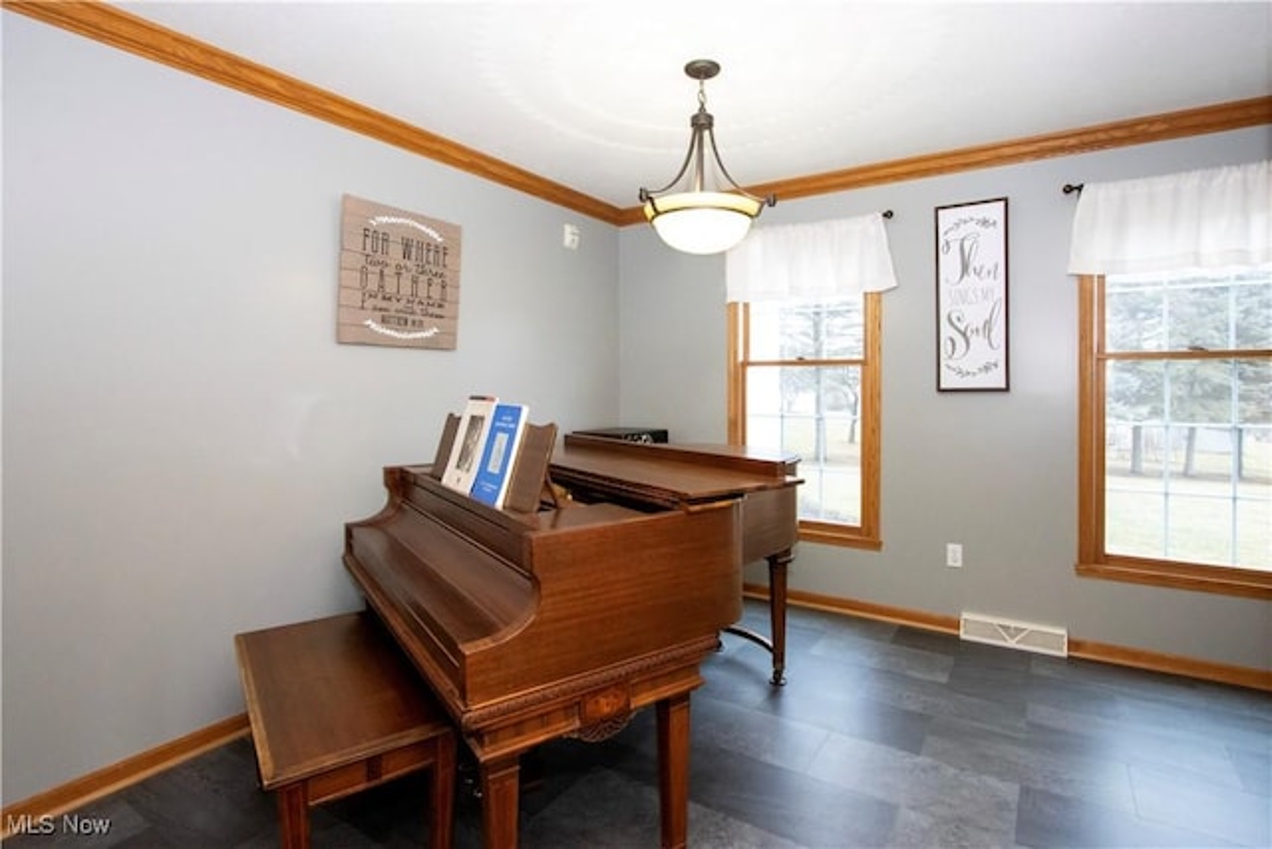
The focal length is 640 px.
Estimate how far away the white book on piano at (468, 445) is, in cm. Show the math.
Edges: (484, 396), (454, 490)
Real size ~ 32.1 cm
Apparent size = sqrt((484 - 454)**2 + (490 - 396)**2) = 99 px
Depth = focal length * real size / apparent size = 640 * 32.1 / 99 = 207.5 cm
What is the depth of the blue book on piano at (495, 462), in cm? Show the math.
Edges: (513, 404), (485, 505)
Real size ~ 30.3 cm
Apparent size = sqrt((513 - 485)**2 + (505 - 404)**2) = 105 px
Depth = focal length * real size / apparent size = 640 * 30.3 / 105 = 184.7 cm
